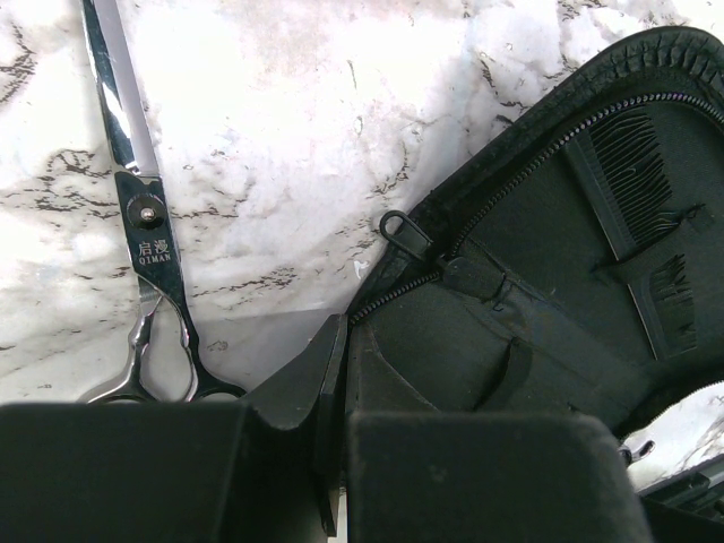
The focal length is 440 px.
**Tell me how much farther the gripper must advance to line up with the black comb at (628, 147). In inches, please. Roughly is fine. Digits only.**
2

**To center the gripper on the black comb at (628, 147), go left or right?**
right

